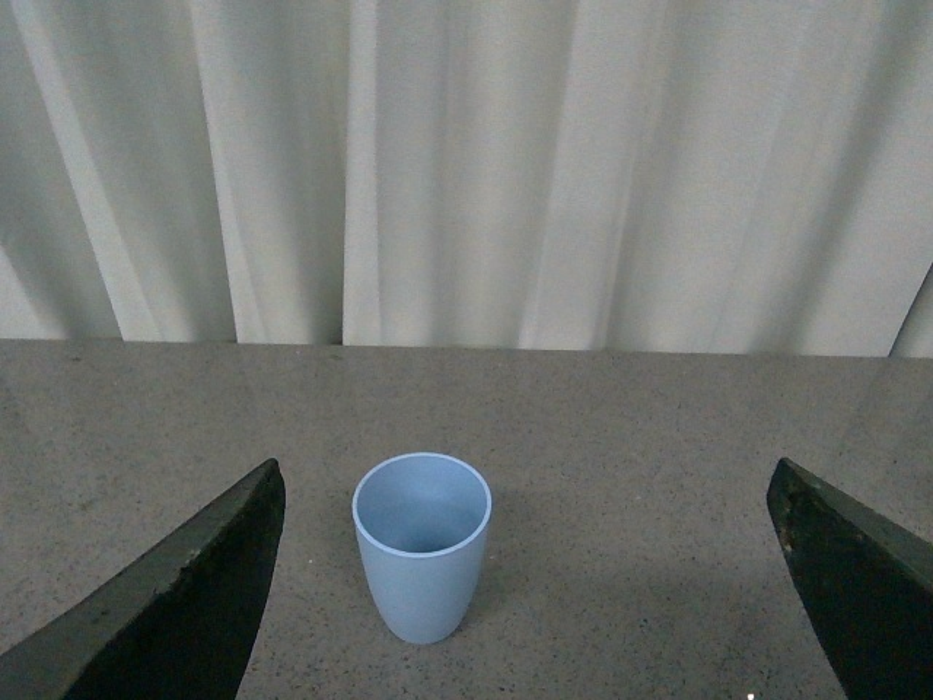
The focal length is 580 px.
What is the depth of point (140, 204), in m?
0.579
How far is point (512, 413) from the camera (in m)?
0.569
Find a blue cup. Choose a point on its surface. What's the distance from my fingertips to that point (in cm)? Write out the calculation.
Where the fingertips would meet: at (516, 481), depth ≈ 10.2 cm
Blue cup: at (423, 503), depth ≈ 37.9 cm
Ahead = object depth - fingertip depth = 37.9 - 10.2 = 27.7 cm
Right of the fingertips ≈ -3.6 cm
Down from the fingertips ≈ 7.3 cm
Total distance = √(ahead² + right² + down²) = √(27.7² + (-3.6)² + 7.3²) = 28.9 cm
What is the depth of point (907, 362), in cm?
66.7
